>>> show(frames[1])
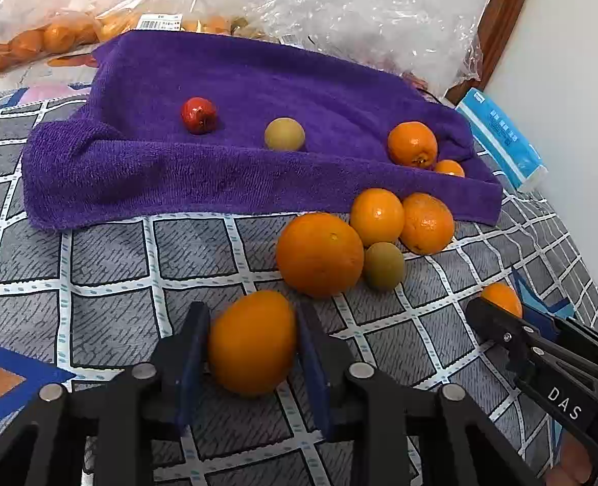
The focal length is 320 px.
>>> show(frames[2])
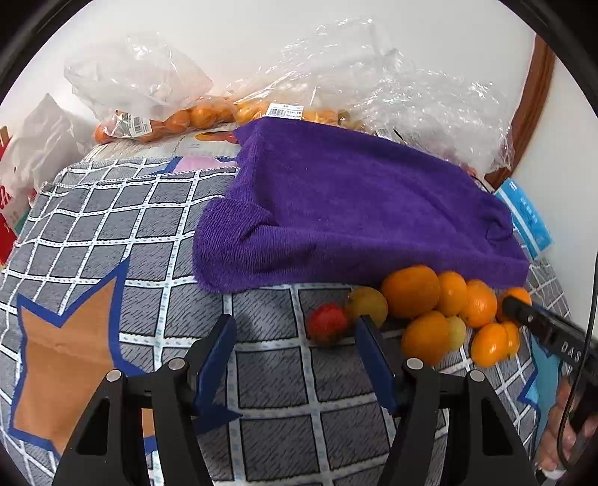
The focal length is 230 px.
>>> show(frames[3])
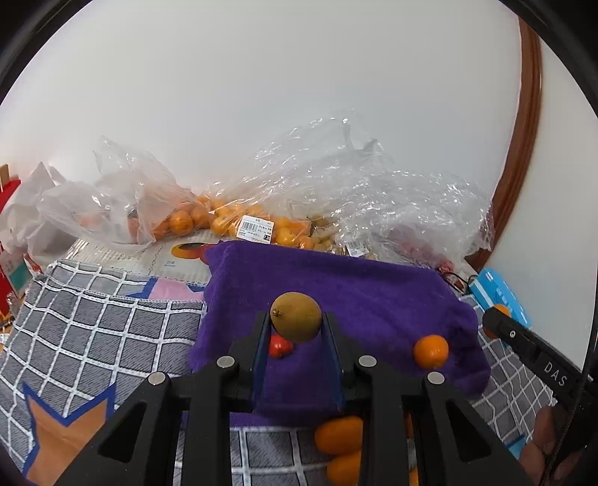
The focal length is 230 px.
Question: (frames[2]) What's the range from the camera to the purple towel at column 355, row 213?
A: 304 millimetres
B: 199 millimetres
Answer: B: 199 millimetres

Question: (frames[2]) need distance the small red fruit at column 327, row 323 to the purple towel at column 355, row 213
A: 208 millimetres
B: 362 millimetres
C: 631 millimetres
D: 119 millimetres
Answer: D: 119 millimetres

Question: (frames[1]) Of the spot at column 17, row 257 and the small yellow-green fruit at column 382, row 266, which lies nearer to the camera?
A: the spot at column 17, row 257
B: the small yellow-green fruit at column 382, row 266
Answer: A: the spot at column 17, row 257

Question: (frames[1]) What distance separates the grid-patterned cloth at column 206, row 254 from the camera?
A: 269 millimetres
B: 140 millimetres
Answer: B: 140 millimetres

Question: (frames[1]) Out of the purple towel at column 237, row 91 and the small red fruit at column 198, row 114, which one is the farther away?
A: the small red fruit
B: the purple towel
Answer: B: the purple towel

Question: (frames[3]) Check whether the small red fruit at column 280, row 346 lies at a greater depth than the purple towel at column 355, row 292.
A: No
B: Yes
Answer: A: No

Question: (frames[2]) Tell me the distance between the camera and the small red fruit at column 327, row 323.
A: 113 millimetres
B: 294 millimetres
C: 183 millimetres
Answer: A: 113 millimetres

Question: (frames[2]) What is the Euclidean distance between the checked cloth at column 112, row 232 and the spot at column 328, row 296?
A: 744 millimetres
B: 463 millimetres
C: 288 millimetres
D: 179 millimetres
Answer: D: 179 millimetres

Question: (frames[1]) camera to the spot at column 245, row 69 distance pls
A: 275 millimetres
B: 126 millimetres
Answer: A: 275 millimetres

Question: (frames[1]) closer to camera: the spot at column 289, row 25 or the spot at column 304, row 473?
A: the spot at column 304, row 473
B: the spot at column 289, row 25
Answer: A: the spot at column 304, row 473

